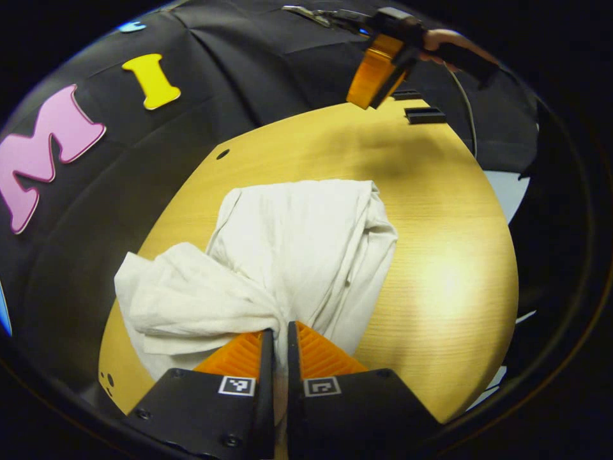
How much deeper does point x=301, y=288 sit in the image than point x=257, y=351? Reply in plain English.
It's 0.059 meters deeper.

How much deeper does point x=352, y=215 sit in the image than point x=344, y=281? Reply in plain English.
It's 0.032 meters deeper.

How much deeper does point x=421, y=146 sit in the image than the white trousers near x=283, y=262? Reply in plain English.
It's 0.112 meters deeper.

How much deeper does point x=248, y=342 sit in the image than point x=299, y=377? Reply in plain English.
It's 0.033 meters deeper.

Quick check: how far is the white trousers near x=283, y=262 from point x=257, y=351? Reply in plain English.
I'd say 0.081 meters.

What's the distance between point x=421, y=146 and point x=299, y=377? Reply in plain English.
0.356 meters

